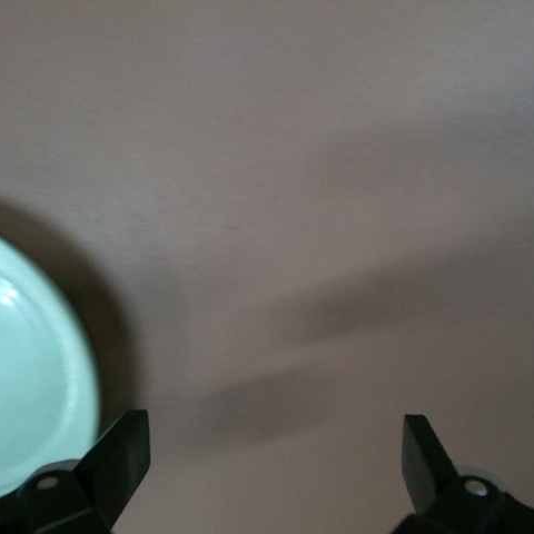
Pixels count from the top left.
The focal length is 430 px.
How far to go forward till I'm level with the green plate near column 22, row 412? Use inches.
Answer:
The green plate near column 22, row 412: 3.2 in.
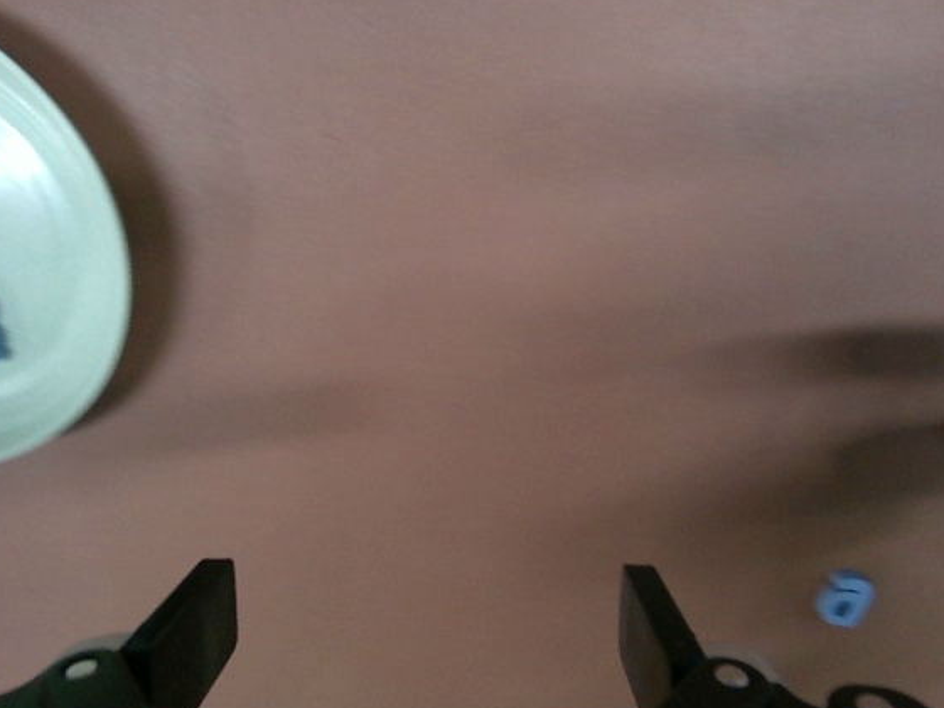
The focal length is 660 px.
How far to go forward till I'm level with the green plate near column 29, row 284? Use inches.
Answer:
The green plate near column 29, row 284: 5.2 in.
